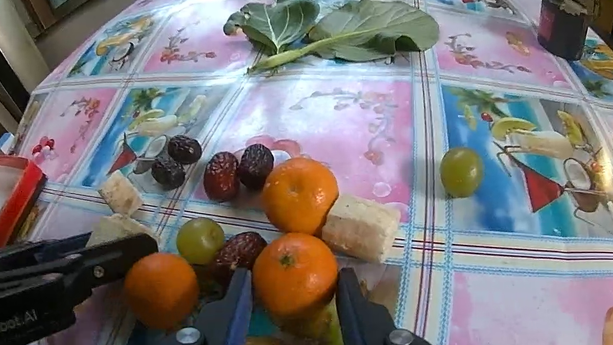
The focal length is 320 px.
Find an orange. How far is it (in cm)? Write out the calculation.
Position in the image: (300, 191)
Edges: (280, 229), (316, 160)
Size in pixels = √((316 − 280)² + (229 − 160)²) = 78 px
Real size ≈ 3.4 cm
Depth = focal length × real size ÷ size in pixels = 320 × 3.4 ÷ 78 = 13.9 cm
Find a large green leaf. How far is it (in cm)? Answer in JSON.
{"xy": [283, 23], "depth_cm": 27.4}
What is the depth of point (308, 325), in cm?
12.7
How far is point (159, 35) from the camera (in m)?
0.320
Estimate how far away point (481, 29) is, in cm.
24.5
